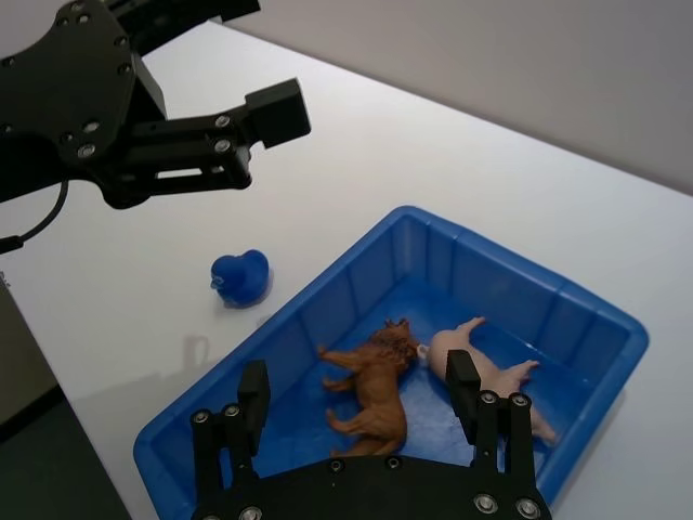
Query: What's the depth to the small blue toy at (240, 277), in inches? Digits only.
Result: 13.8
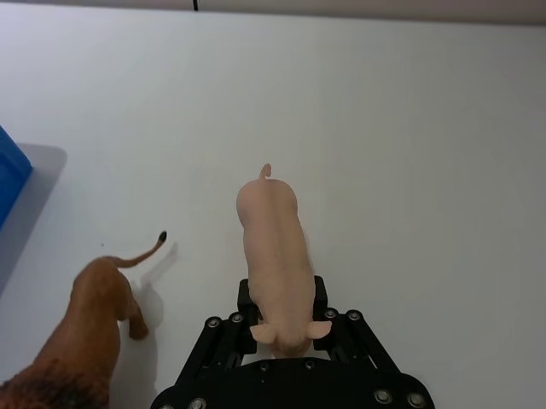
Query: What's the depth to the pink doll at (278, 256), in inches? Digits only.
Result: 5.9
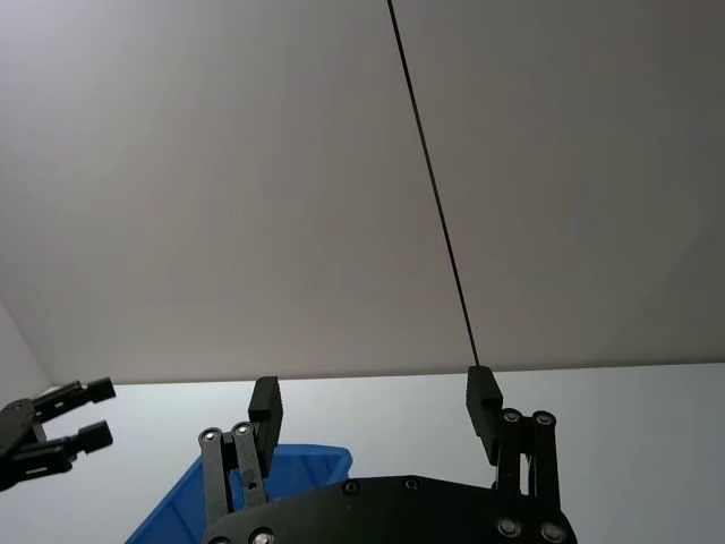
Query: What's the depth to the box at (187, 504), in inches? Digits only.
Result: 17.2
